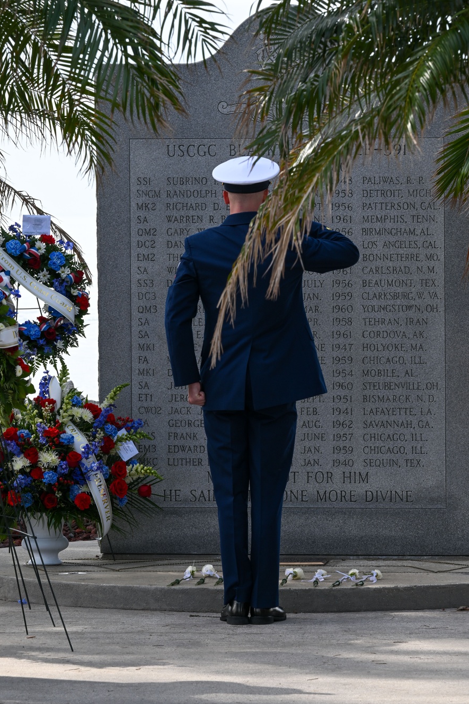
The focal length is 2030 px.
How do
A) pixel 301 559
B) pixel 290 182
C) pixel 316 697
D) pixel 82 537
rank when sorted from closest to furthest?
pixel 316 697 < pixel 290 182 < pixel 301 559 < pixel 82 537

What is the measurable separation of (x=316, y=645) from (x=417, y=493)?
473cm

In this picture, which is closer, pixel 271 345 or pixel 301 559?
pixel 271 345

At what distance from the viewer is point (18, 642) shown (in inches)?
330

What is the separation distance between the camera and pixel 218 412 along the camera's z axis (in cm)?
912

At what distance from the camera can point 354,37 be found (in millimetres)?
8772

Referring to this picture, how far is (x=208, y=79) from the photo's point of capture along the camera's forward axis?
13239 millimetres

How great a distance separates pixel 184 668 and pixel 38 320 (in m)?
4.35

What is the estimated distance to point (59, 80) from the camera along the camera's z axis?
37.8 ft

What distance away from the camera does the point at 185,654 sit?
780cm

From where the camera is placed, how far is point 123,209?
517 inches

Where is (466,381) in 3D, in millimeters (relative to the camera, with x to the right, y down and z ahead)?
(1466, 186, 12805)

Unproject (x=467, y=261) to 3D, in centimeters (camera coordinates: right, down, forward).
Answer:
(144, -56, 1248)

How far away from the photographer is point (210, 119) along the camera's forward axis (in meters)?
13.2

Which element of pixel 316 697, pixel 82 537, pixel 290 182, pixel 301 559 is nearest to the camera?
pixel 316 697

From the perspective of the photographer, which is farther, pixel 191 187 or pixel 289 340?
pixel 191 187

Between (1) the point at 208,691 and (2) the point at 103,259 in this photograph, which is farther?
(2) the point at 103,259

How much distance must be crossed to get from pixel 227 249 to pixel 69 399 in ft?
10.9

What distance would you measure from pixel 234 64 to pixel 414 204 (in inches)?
59.4

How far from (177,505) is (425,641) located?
4761 mm

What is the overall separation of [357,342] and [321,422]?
1.85ft

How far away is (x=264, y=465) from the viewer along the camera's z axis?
8981 millimetres

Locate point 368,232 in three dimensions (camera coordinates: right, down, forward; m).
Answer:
(0.87, -0.77, 13.13)
